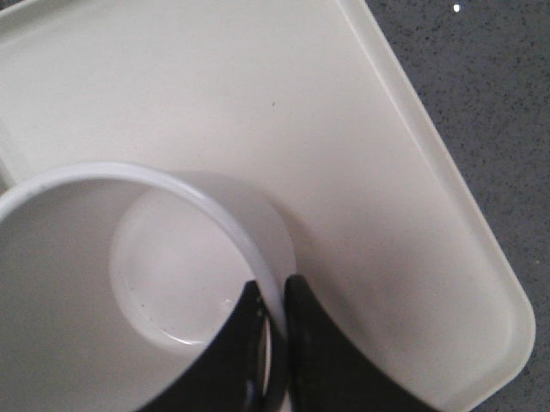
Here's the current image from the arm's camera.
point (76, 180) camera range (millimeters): 125
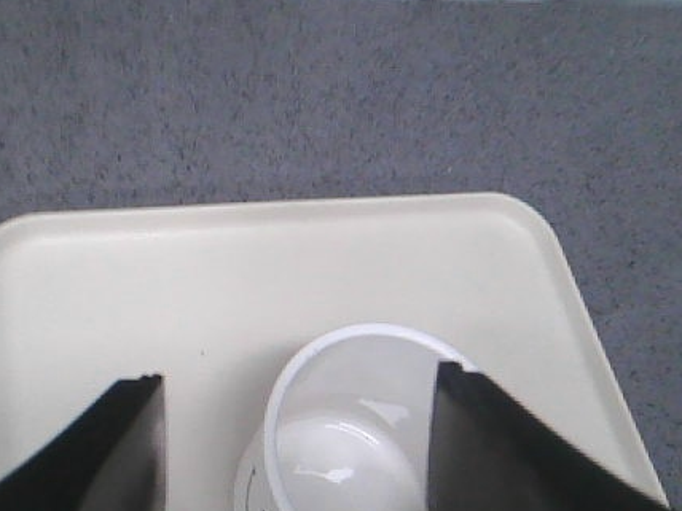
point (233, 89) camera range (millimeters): 441
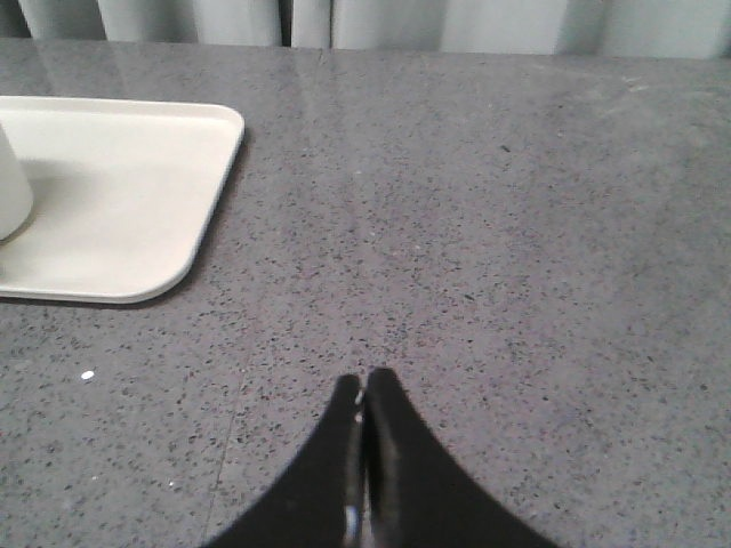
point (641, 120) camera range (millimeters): 486
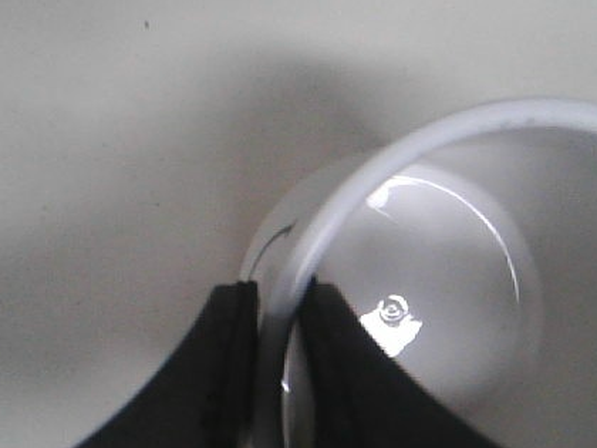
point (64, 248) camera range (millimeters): 177
